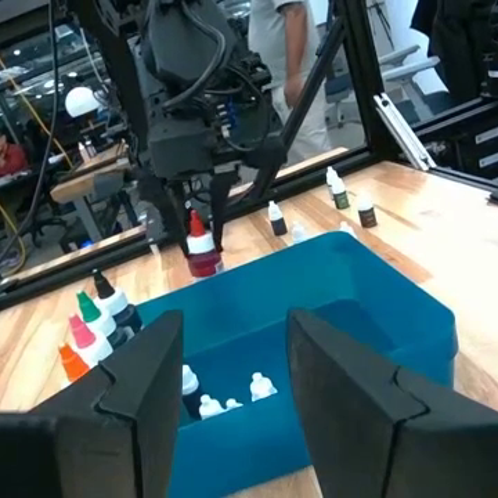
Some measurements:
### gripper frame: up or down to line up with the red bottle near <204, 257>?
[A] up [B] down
[B] down

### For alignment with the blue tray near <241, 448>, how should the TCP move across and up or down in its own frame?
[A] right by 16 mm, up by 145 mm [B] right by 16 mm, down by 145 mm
[B] right by 16 mm, down by 145 mm

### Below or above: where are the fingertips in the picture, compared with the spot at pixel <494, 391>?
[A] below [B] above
[B] above

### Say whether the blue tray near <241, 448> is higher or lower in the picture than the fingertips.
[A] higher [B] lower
[B] lower

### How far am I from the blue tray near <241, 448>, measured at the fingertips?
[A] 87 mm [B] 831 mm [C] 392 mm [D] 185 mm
[D] 185 mm

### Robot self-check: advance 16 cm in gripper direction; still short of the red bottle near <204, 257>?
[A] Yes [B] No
[A] Yes

